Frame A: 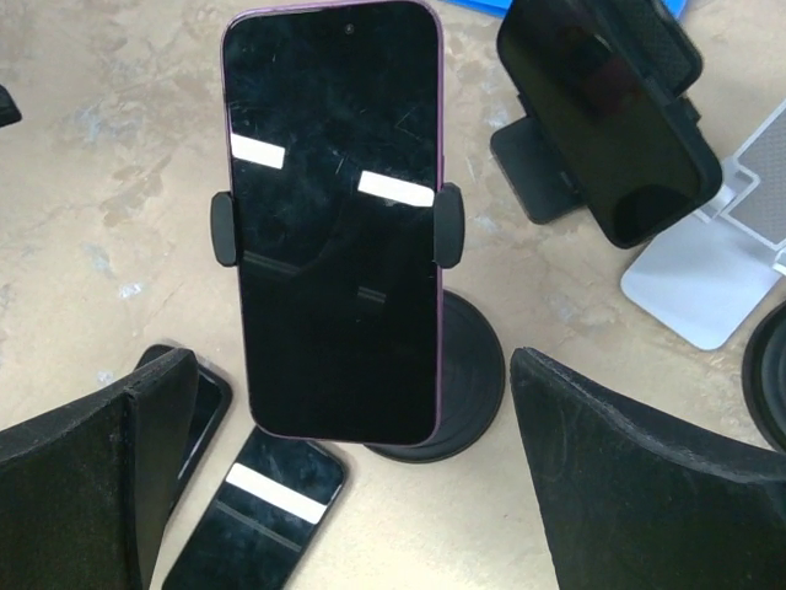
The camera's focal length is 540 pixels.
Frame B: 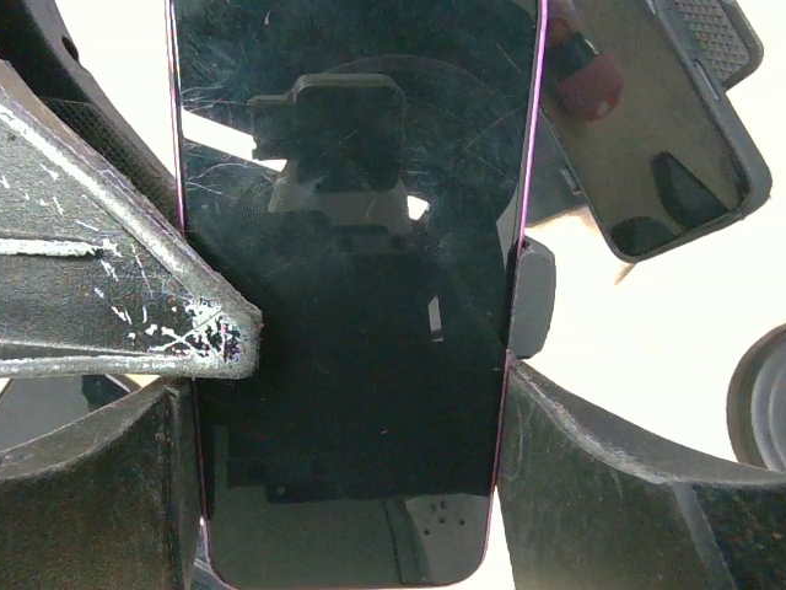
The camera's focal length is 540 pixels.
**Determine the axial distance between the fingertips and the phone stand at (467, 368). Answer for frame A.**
92 mm.

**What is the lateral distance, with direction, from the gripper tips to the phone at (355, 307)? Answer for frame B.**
Best guess: 1 mm right.

